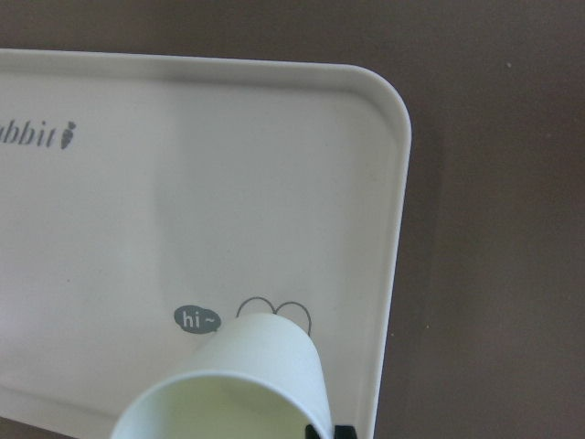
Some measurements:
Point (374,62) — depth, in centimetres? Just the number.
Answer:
21.1
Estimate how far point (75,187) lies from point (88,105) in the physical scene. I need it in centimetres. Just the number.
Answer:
4.8
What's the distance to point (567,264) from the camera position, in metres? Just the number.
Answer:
0.199
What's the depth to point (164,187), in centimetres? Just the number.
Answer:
23.7
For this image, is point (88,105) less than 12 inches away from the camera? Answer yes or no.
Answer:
Yes.
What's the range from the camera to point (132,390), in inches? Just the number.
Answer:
9.9
